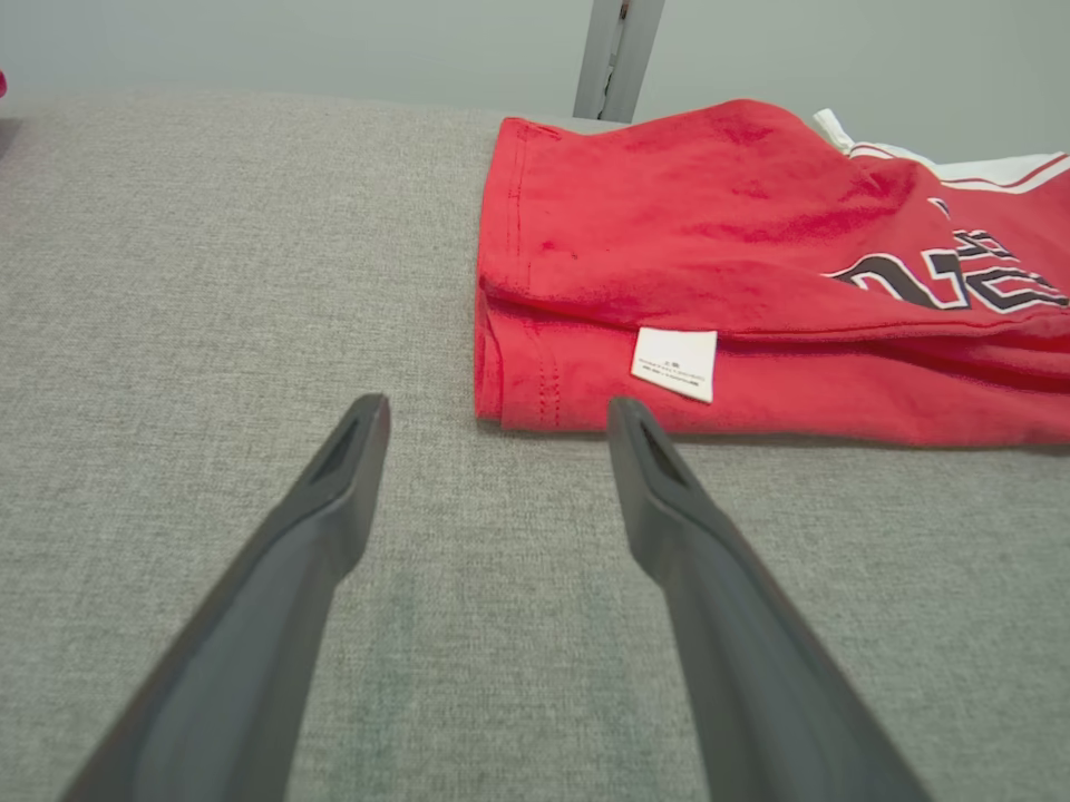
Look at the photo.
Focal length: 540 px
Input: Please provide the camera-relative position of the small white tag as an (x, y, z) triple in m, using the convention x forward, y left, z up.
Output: (0.176, -0.063, 0.007)
